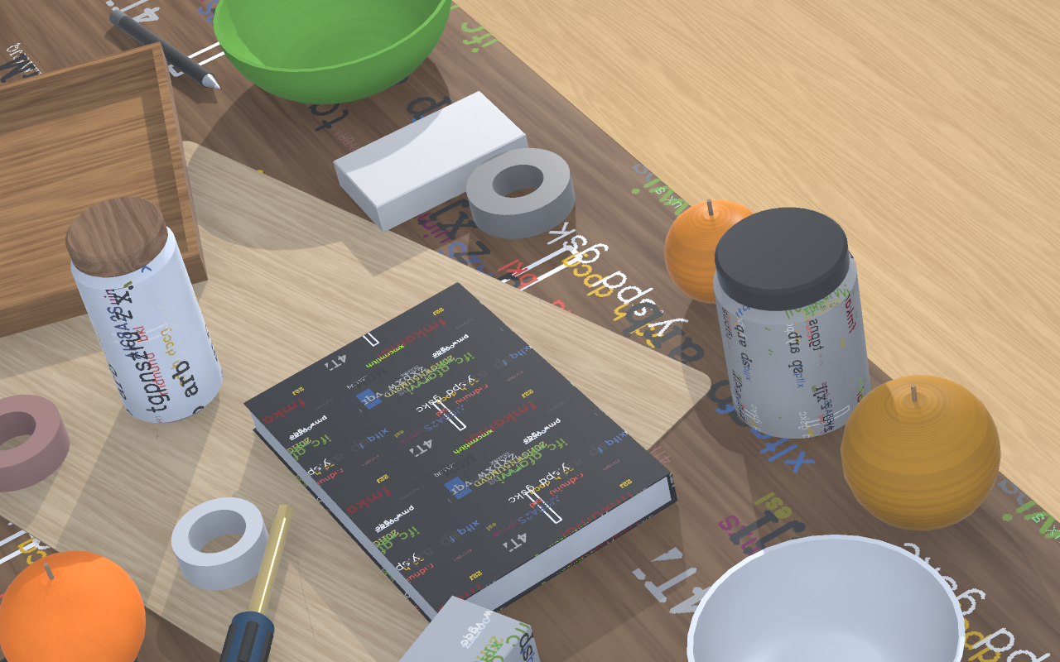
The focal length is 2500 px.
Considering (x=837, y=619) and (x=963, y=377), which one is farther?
(x=963, y=377)

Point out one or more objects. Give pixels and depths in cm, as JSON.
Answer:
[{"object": "jar", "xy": [143, 309], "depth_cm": 138.1}]

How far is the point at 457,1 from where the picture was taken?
305.8cm

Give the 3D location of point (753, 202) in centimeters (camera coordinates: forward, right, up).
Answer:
(266.9, 23.8, 13.8)

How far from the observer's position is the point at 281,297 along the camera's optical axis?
4.958 feet

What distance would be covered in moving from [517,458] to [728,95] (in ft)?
5.030

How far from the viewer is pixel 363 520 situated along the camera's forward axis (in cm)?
132.5

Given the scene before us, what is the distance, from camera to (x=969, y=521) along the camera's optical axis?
1279 millimetres

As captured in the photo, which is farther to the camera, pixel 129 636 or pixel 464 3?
pixel 464 3

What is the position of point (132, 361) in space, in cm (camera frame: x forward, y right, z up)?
(140.5, -22.4, -1.7)

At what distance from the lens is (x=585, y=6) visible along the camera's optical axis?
118.12 inches

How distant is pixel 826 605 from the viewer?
4.081 ft

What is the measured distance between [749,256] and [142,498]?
37.2cm

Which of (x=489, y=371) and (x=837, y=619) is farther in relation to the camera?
(x=489, y=371)

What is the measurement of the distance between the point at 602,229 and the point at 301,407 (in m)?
0.227

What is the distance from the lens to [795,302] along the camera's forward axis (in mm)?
1277

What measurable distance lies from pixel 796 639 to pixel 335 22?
655mm

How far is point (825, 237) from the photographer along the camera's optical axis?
4.254 feet
